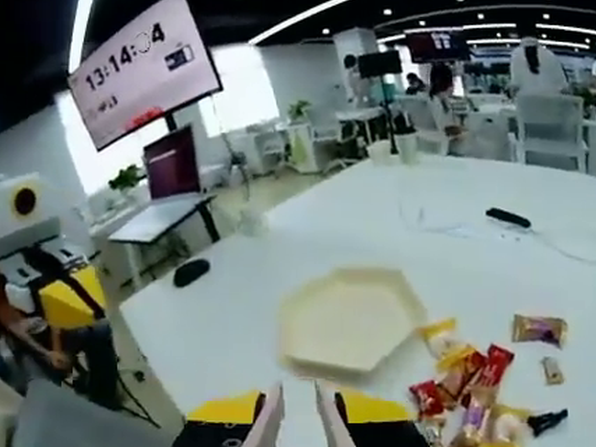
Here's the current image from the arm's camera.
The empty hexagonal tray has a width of 0.223 m.
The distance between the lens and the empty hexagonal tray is 0.428 m.
